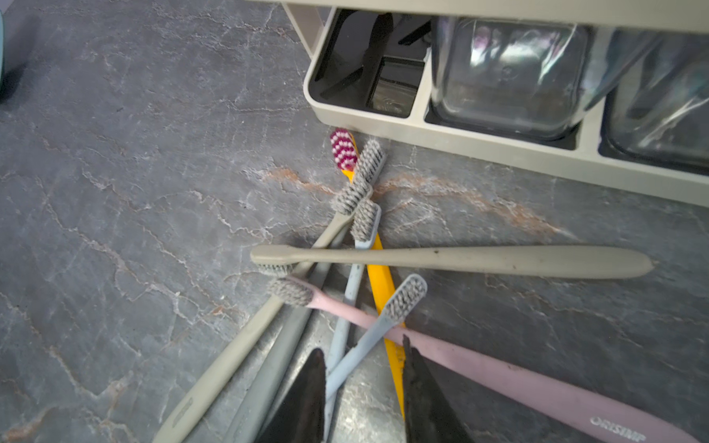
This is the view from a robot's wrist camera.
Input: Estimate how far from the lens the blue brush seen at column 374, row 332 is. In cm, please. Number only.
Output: 12.8
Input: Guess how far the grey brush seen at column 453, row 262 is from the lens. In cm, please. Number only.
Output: 12.5
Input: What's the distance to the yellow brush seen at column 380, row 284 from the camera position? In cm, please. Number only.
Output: 13.6
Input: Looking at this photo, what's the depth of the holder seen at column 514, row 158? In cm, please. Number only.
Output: 13.2
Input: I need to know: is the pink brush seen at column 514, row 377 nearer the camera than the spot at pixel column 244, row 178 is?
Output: Yes
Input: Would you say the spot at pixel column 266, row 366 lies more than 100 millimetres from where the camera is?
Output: Yes
